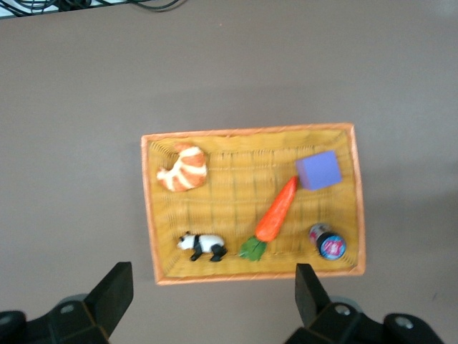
How should I move — left/right, up/down — so the gripper aims at the croissant?
A: right 7.1 cm, then down 3.3 cm B: left 7.1 cm, then down 3.3 cm C: right 7.1 cm, then up 3.3 cm D: left 7.1 cm, then up 3.3 cm
Answer:
D
how far is the hand from the basket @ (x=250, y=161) at the finger tips
A: 22.8 cm B: 42.1 cm
Answer:
B
If the gripper moves 20 cm in the direction it points, is it still short of the croissant, or not?
A: Yes B: No
Answer:
A
Tell me the end-effector-frame translation to the purple-blue block.
A: left 16.9 cm, then up 4.1 cm, then forward 34.7 cm B: right 16.9 cm, then up 4.1 cm, then forward 34.7 cm C: right 16.9 cm, then down 4.1 cm, then forward 34.7 cm D: left 16.9 cm, then down 4.1 cm, then forward 34.7 cm
Answer:
B
